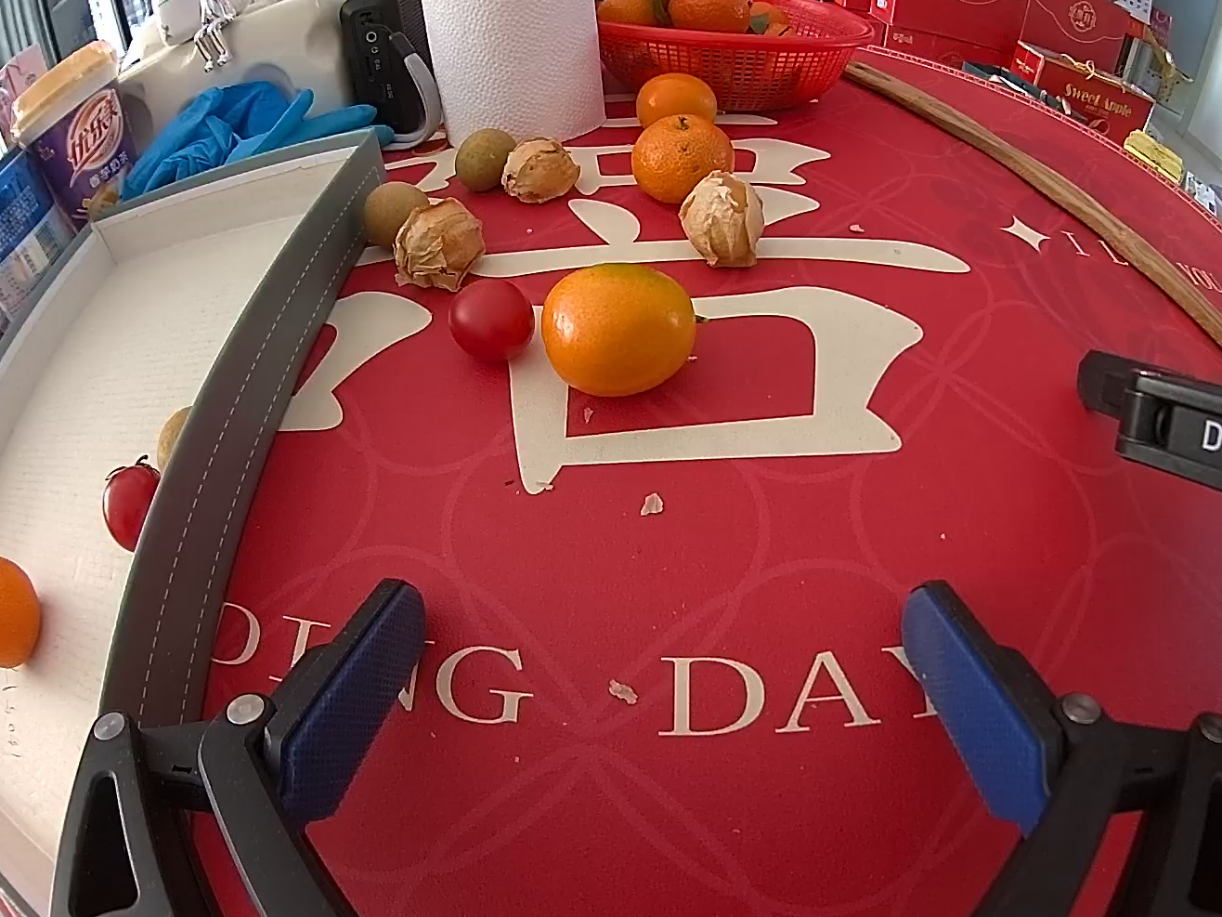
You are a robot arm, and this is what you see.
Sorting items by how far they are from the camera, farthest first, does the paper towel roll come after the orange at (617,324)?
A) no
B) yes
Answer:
A
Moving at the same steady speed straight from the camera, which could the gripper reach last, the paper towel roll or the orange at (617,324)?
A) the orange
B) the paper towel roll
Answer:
B
